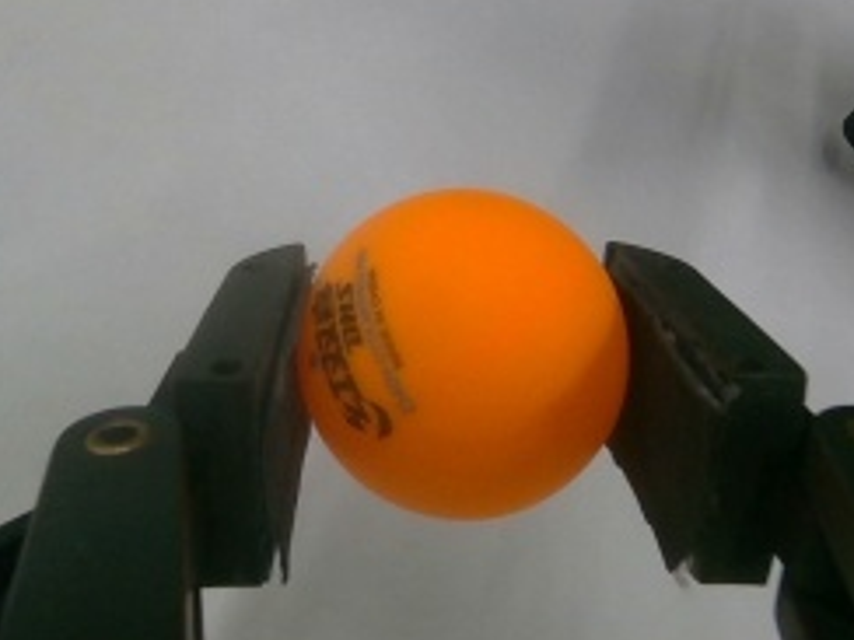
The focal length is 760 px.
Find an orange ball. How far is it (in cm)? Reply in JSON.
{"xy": [460, 333], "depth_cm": 7.0}
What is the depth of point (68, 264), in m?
0.169
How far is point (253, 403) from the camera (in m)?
0.068
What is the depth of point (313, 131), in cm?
21.0
